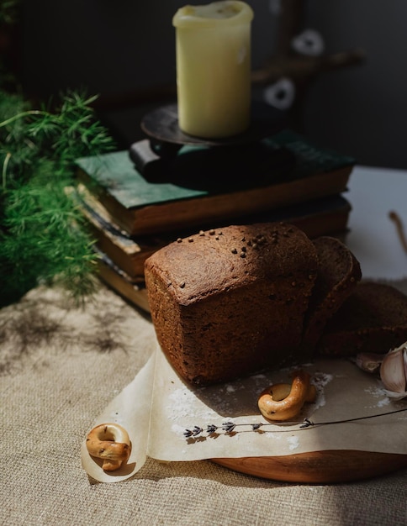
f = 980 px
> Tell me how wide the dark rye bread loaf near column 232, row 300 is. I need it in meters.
about 0.117 m
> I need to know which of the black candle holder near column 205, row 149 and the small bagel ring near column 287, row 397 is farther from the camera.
the black candle holder
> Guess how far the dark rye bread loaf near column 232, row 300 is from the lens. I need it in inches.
about 29.1 in
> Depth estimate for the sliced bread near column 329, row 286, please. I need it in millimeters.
about 775 mm
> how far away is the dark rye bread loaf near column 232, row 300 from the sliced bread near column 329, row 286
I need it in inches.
about 3.4 in
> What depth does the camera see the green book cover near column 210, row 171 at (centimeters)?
about 89.6 cm
